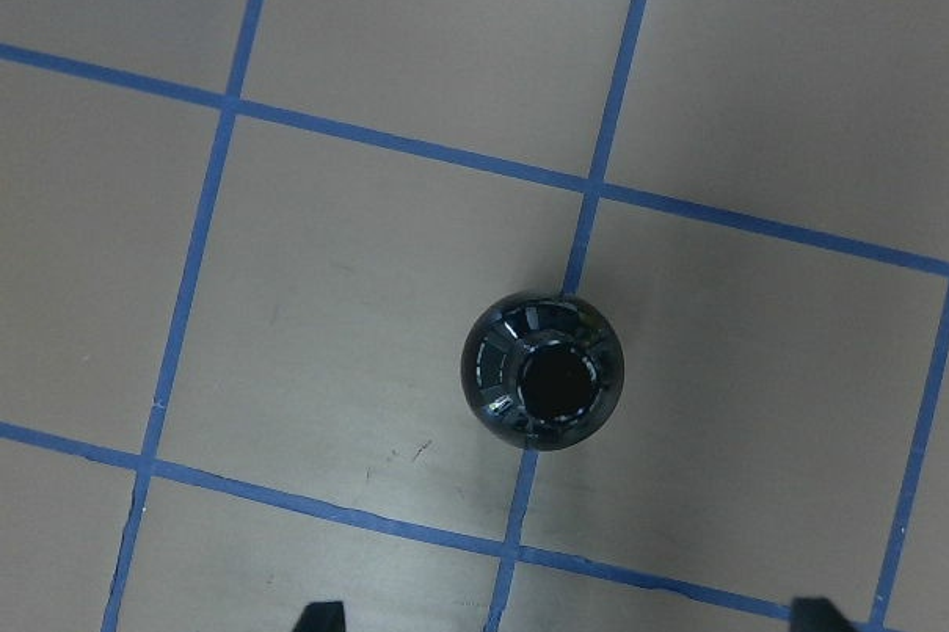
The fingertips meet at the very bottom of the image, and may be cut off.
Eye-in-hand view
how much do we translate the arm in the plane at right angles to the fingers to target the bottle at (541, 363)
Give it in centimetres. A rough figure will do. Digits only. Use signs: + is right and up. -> [+0, +5]
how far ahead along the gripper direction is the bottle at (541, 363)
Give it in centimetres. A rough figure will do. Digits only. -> 7
